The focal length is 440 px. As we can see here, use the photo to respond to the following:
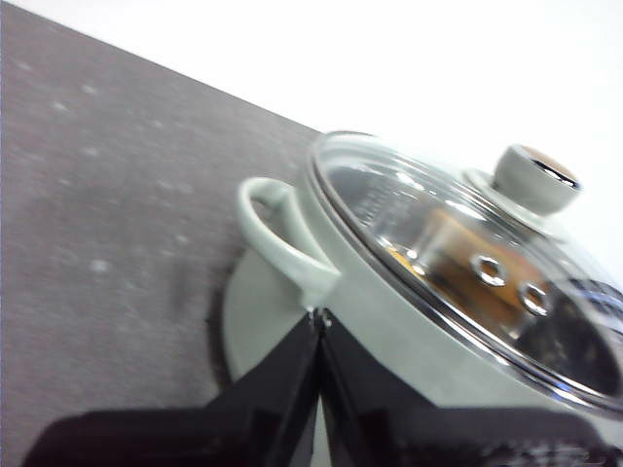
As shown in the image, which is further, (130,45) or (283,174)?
(130,45)

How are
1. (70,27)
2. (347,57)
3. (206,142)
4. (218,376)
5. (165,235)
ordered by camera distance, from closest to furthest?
(218,376) < (165,235) < (206,142) < (70,27) < (347,57)

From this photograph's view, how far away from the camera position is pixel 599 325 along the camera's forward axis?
0.907ft

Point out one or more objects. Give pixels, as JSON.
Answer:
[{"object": "corn", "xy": [401, 260]}]

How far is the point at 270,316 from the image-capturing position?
0.728 feet

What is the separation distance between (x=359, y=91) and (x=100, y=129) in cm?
46.7

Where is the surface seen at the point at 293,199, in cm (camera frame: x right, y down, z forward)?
(-1.3, -1.8, 22.7)

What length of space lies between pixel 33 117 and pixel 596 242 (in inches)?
42.00

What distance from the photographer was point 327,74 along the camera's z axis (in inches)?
29.33

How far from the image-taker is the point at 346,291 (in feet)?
0.622

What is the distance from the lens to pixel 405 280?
176 mm

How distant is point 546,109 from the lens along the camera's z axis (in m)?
0.875

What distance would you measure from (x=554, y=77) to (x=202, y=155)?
0.695 meters

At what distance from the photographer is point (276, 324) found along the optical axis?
0.217 metres

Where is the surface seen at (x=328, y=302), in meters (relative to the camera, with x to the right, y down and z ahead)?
(0.004, 0.030, 0.195)

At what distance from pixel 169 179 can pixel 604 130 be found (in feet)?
3.011

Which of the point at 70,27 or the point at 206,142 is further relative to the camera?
the point at 70,27

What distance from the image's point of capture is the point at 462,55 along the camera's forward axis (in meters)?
0.774
